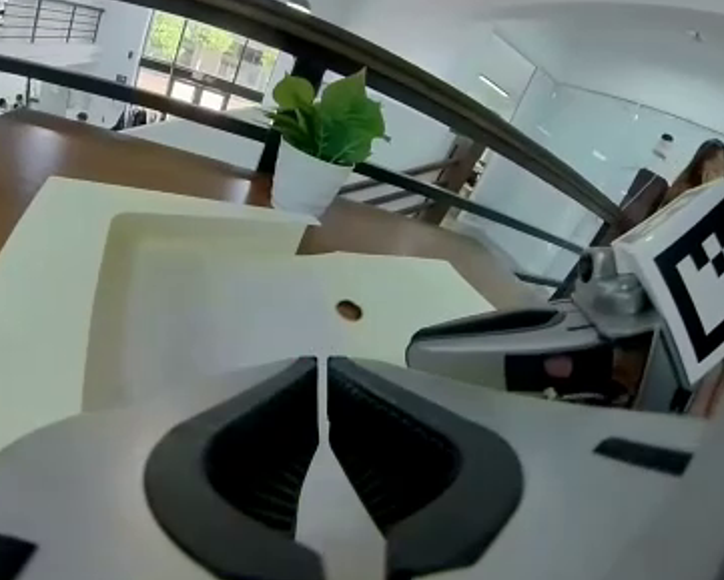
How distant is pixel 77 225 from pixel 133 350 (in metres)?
0.085

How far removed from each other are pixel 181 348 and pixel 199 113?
0.466 m

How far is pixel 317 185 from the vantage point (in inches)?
14.13

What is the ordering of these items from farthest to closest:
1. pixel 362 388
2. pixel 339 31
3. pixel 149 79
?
1. pixel 149 79
2. pixel 339 31
3. pixel 362 388

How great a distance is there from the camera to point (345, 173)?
0.365 m

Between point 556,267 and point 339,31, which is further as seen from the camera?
point 556,267

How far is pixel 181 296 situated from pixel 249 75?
5.835 meters

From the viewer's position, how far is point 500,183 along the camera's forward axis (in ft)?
12.379

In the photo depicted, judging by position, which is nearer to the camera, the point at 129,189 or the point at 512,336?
the point at 512,336

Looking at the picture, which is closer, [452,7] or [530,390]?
[530,390]

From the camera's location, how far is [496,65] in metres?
2.887

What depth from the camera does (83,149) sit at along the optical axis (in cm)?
27.6

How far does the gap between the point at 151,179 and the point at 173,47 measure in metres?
5.971

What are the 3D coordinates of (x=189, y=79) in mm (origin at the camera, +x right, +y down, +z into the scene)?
(-3030, -3619, 3935)

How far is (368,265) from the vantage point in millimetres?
379

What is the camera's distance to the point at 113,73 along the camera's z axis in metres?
3.439

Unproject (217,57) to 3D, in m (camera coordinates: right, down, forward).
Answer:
(-2.476, -3.967, 3.851)

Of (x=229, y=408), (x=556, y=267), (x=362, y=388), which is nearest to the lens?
(x=229, y=408)

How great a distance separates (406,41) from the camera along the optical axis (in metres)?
2.988

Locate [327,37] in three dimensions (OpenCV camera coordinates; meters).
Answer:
(-0.047, -0.420, 0.392)

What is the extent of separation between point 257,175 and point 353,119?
0.211 m

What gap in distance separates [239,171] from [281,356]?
0.352m

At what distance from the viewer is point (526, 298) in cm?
57.3
